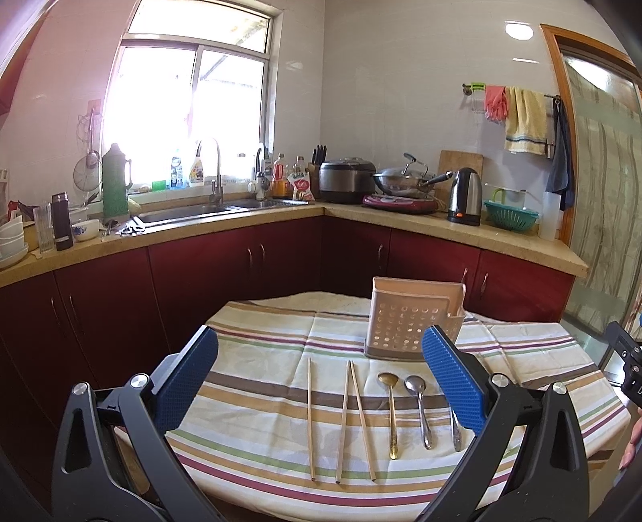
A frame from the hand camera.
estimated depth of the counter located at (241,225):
0.83 metres.
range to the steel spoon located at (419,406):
0.32 metres.
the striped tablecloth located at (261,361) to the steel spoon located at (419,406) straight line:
0.29 metres.
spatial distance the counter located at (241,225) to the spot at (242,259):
0.13 metres.
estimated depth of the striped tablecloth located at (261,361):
0.42 metres.
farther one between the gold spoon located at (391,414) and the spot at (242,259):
The spot at (242,259).
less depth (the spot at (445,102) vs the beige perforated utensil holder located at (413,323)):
The beige perforated utensil holder located at (413,323).
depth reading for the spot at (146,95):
0.88 metres.
